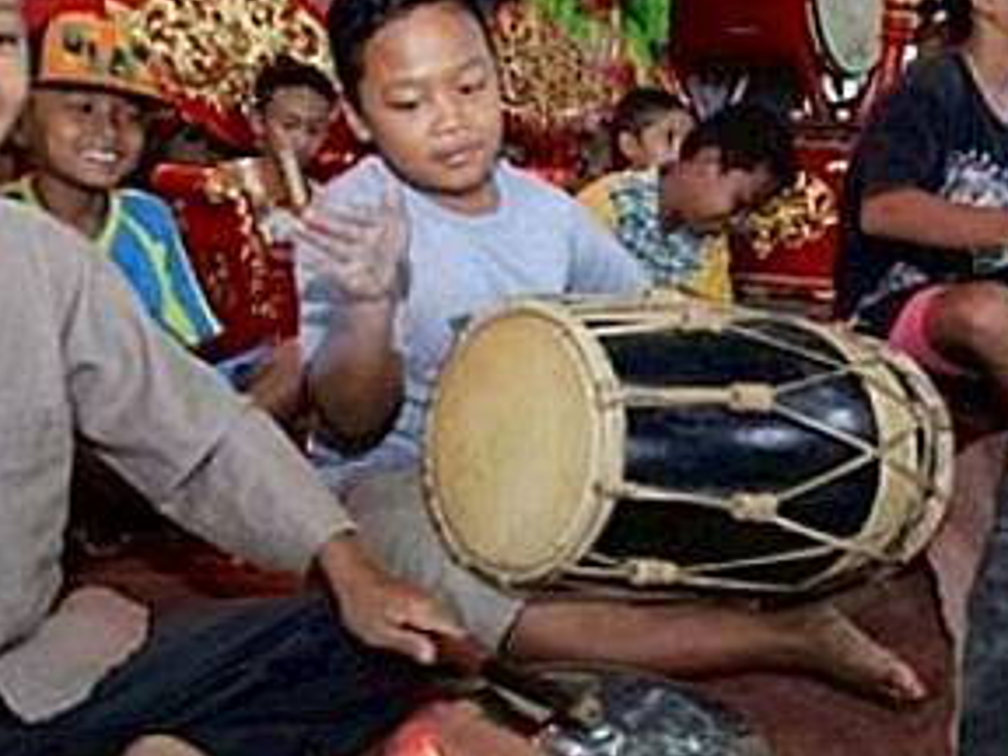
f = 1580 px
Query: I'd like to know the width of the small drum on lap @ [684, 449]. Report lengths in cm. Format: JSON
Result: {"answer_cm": 23.8}
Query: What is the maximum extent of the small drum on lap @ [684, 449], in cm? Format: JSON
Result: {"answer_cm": 42.9}
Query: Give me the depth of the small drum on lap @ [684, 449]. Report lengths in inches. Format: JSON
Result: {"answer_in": 50.6}
